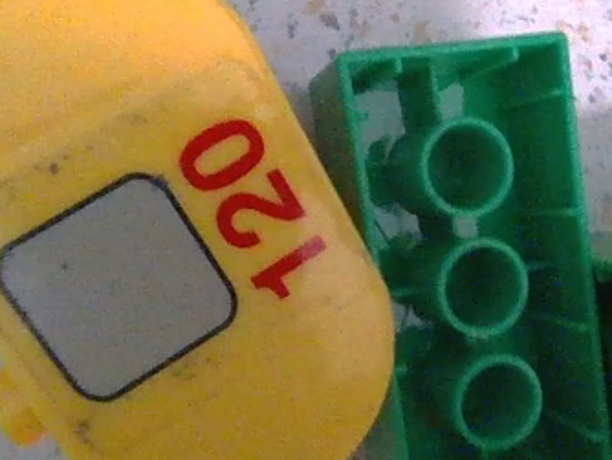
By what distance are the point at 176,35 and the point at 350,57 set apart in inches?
0.88

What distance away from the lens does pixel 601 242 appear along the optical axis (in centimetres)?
10.8

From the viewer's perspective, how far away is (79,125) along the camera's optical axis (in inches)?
2.79

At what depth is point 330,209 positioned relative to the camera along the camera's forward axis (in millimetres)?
77

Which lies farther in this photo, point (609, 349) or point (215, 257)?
point (609, 349)

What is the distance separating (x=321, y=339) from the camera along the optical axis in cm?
7.7

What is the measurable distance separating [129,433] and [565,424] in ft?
0.200

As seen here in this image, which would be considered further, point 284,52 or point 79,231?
point 284,52

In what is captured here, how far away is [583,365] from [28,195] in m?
0.072

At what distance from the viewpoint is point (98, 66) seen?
7.1 centimetres

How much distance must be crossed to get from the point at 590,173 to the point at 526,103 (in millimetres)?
29

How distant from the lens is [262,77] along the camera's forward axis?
75mm

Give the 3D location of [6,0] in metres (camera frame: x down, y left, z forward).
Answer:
(-0.021, 0.027, 0.070)

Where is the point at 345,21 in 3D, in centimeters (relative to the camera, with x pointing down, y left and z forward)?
(-3.2, -0.6, 11.1)

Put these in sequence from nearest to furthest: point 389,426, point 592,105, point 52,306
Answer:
point 52,306
point 389,426
point 592,105

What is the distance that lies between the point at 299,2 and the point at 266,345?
0.057 metres

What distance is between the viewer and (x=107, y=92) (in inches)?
2.81

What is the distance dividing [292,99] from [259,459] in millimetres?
55

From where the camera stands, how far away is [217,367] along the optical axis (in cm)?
7.5

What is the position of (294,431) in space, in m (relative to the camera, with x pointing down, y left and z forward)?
(0.022, 0.001, 0.077)

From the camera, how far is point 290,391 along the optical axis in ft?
0.251

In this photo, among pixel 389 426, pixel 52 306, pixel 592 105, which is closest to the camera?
pixel 52 306

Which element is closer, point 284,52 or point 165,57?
point 165,57
